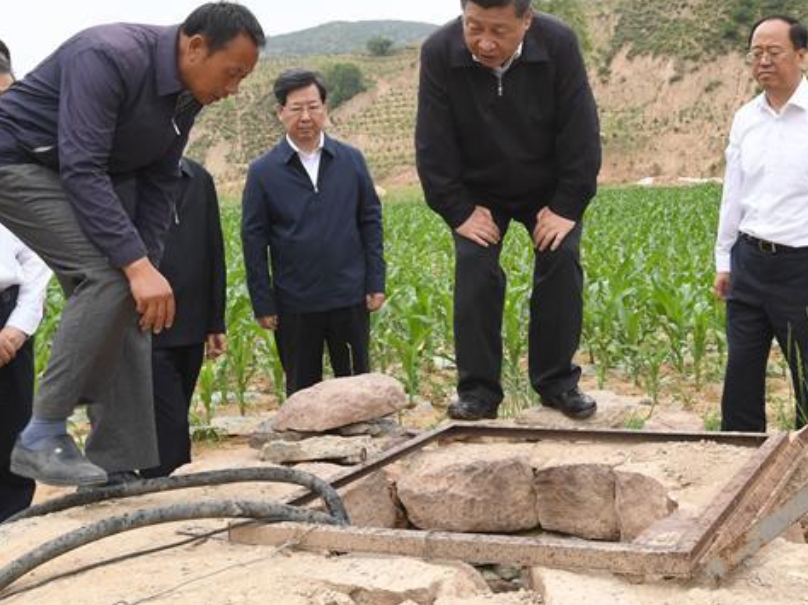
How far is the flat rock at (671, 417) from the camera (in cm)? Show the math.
Edge pixels: (645, 421), (706, 423)
Physical span ≈ 33.3 cm
Span in pixels = √((706 − 645)² + (423 − 421)²) = 61 px
Focal length ≈ 1030 px
Distance from the camera = focal length × physical span ÷ span in pixels = 1030 × 33.3 ÷ 61 = 562.3 cm
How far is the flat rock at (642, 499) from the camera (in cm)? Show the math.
Edge pixels: (630, 468), (630, 540)
Physical span ≈ 27.0 cm
Span in pixels = 540 − 468 = 72 px
Distance from the camera = focal length × physical span ÷ span in pixels = 1030 × 27.0 ÷ 72 = 386.2 cm
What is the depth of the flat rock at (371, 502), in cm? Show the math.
Edge pixels: (379, 471), (391, 528)
Physical span ≈ 22.7 cm
Span in pixels = √((391 − 379)² + (528 − 471)²) = 58 px
Distance from the camera = focal length × physical span ÷ span in pixels = 1030 × 22.7 ÷ 58 = 403.1 cm
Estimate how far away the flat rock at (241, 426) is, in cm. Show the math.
Edge pixels: (206, 426), (266, 426)
Physical span ≈ 37.6 cm
Span in pixels = 266 − 206 = 60 px
Distance from the camera = focal length × physical span ÷ span in pixels = 1030 × 37.6 ÷ 60 = 645.5 cm
